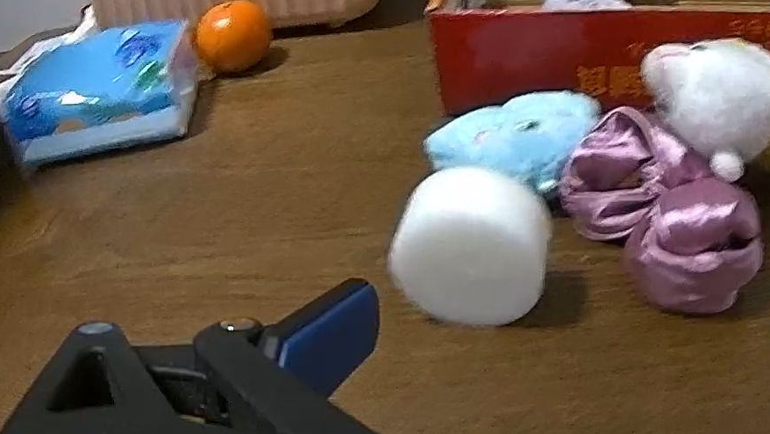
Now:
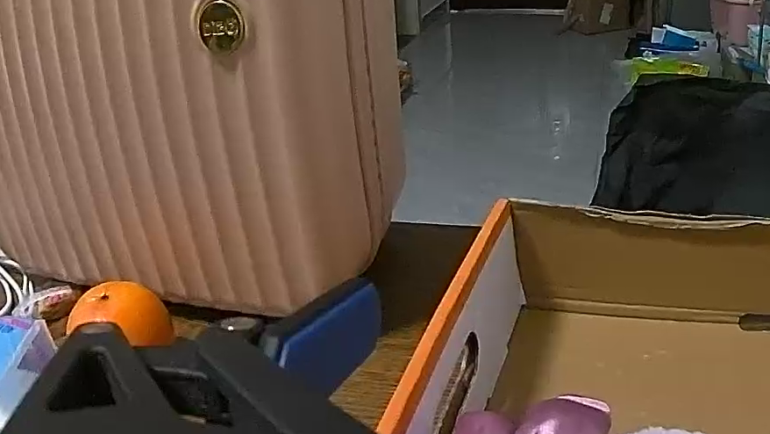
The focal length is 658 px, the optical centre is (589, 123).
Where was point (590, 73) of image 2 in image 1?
out of view
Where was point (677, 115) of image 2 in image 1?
out of view
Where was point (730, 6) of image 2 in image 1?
out of view
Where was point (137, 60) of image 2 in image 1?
out of view
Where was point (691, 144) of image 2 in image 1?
out of view
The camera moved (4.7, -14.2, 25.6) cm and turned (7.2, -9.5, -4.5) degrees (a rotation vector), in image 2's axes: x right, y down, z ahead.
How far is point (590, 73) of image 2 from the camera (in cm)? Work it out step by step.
Same point in image 1: out of view, so can't triangulate
Estimated depth ≈ 334.4 cm
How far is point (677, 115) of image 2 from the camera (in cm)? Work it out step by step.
Same point in image 1: out of view, so can't triangulate
Estimated depth ≈ 111.6 cm
